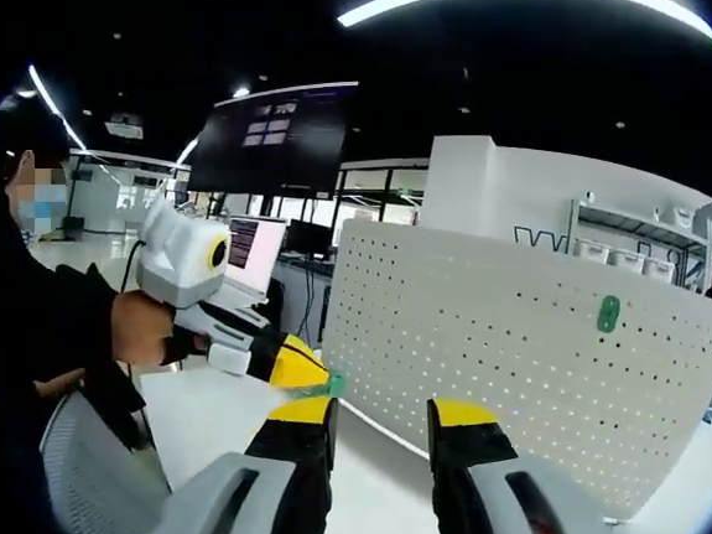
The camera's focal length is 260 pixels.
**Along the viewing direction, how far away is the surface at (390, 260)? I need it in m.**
0.429 m

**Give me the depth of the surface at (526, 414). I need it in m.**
0.252 m

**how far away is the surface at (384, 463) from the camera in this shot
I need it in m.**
0.329 m

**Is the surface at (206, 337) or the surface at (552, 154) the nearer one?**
The surface at (206, 337)

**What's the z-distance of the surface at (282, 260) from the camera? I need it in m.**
2.836 m

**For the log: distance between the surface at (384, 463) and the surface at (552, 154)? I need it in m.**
3.121 m

